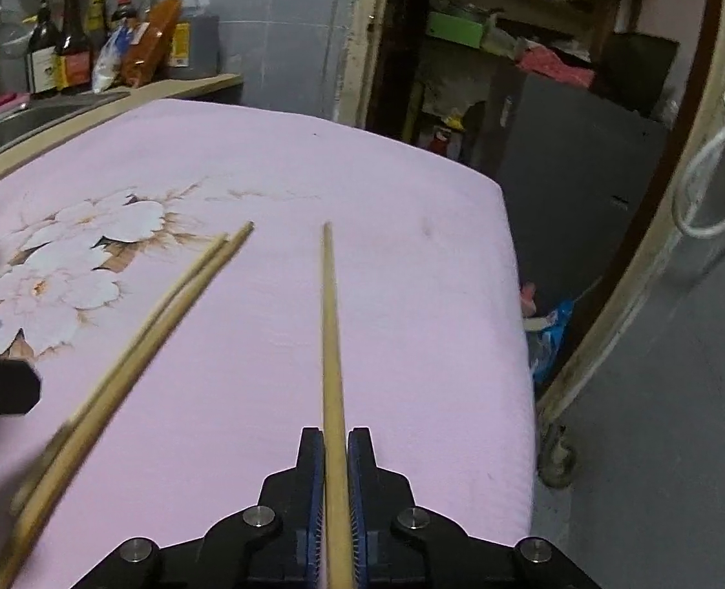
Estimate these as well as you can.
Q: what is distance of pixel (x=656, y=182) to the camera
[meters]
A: Approximately 0.694 m
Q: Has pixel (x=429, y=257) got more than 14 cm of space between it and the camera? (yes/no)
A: Yes
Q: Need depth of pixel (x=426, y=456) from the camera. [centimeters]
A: Approximately 13.4 cm
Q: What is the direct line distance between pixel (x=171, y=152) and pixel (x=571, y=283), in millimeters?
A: Approximately 1198 mm
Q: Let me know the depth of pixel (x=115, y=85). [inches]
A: Approximately 23.7 in
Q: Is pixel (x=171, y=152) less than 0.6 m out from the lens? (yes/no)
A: Yes
